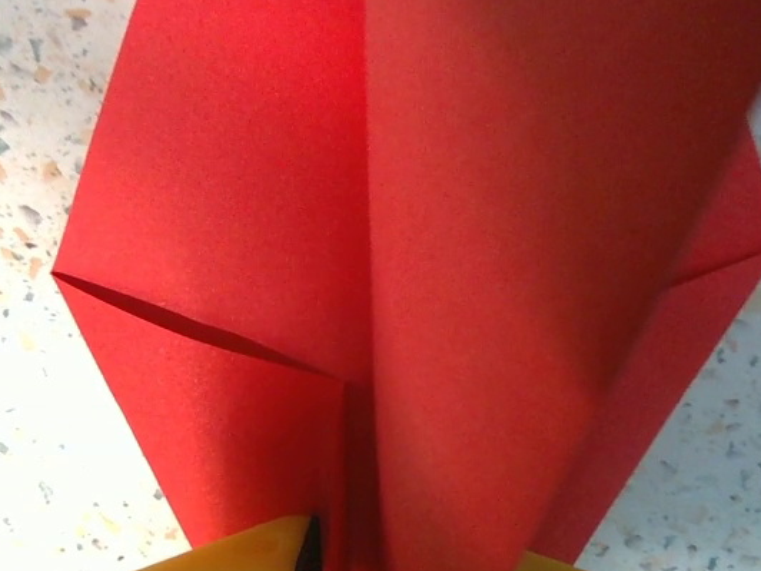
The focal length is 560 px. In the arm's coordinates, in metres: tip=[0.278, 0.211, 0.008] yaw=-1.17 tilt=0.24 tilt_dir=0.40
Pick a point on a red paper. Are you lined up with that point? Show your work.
Red paper: at (522, 149)
Going straight down, the gripper lands at: (353, 543)
Error right in the picture: about 0.019 m
Error up in the picture: about 0.059 m
Picture right, in the arm's axes = (cos(yaw), sin(yaw)) = (cos(-1.17), sin(-1.17)) = (0.390, -0.921)
Picture up, in the arm's axes = (-sin(yaw), cos(yaw)) = (0.921, 0.390)
Move = error right * picture right + error up * picture up = 0.019 * (0.390, -0.921) + 0.059 * (0.921, 0.390) = (0.062, 0.006) m
Goal = tip + move = (0.278, 0.211) + (0.062, 0.006) = (0.340, 0.217) m
Distance to move = sqrt(0.062^2 + 0.006^2) = 0.062 m
Lined up (within 0.02 m)? 0.062 >= 0.02, so no
